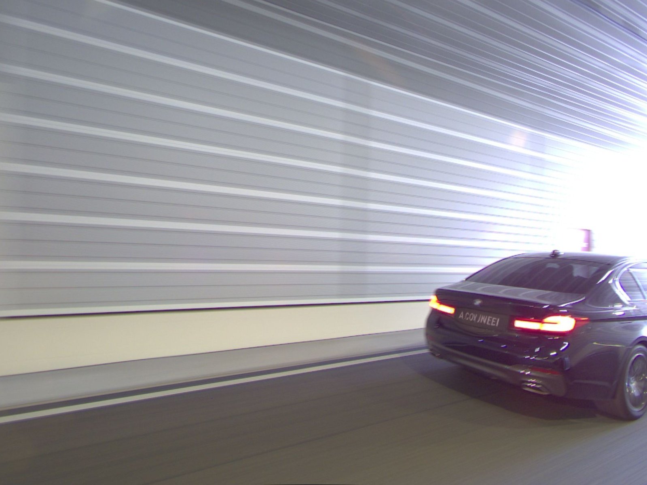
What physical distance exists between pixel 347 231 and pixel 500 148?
4.28m

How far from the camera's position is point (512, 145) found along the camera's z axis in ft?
28.8

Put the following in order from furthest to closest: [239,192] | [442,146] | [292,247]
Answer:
[442,146] > [292,247] > [239,192]

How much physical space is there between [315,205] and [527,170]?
5577 millimetres

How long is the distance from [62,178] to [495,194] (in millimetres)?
7667

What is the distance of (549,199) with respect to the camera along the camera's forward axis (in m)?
9.49

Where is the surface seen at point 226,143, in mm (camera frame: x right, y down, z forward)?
(-1323, -1298, 5389)

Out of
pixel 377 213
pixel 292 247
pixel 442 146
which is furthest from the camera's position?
pixel 442 146

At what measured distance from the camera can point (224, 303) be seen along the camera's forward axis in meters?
5.43

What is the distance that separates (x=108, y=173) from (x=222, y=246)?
63.4 inches

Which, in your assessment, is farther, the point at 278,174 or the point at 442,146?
the point at 442,146

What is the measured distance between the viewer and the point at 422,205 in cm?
736

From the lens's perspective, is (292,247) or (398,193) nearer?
(292,247)

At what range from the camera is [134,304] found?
4905mm

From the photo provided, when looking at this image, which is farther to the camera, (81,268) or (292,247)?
(292,247)

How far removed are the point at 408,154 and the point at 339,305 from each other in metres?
2.87

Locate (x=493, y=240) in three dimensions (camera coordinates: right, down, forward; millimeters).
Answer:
(3528, -39, 8372)

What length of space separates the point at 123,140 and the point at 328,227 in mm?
3075

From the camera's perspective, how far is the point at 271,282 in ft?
19.0

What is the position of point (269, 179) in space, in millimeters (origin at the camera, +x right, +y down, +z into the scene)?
(-780, -878, 5787)

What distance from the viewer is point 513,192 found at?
28.8 ft

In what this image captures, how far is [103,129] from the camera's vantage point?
15.3 feet

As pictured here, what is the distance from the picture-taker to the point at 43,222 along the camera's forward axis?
435 centimetres
